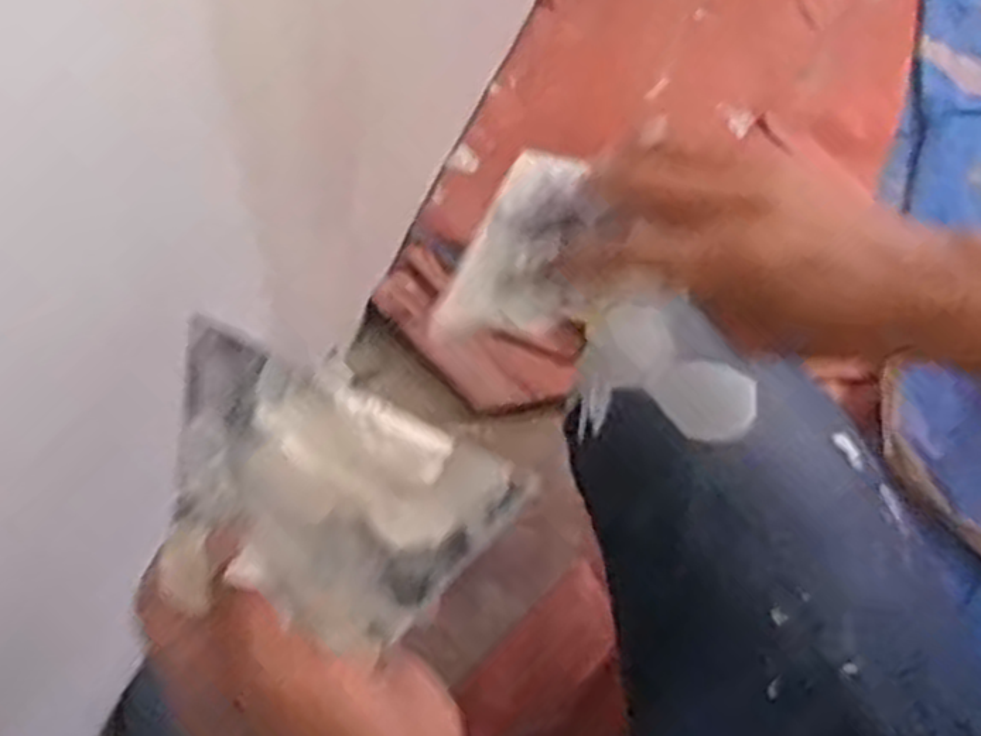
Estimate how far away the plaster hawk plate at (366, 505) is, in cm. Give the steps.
Opposite edges: (186, 359), (529, 497)
Actual size ~ 13.2 cm
Apparent size = sqrt((529 - 186)**2 + (497 - 359)**2) = 370 px
Focal length ~ 1040 px
Distance from the camera = focal length * actual size / apparent size = 1040 * 13.2 / 370 = 37.1 cm
